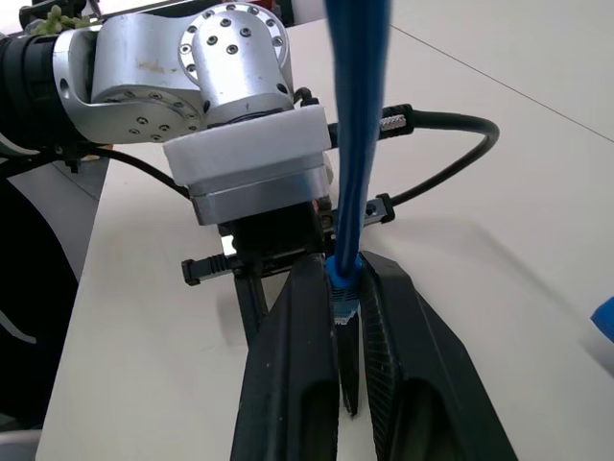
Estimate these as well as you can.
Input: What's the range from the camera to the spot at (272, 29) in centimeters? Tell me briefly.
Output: Approximately 18.5 cm.
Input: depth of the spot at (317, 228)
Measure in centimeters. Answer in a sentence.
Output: It's roughly 15.8 cm from the lens.
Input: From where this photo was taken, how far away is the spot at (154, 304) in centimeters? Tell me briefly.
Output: Roughly 24.1 cm.
